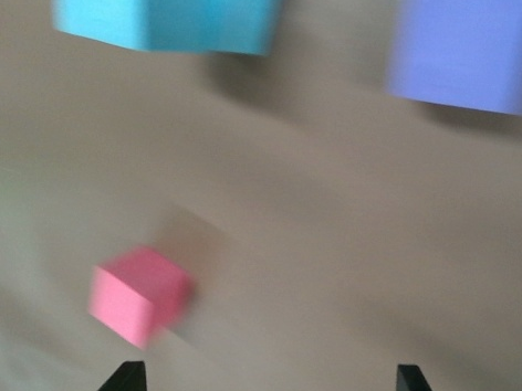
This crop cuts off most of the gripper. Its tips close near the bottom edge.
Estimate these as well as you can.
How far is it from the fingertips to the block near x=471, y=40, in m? 0.181 metres.
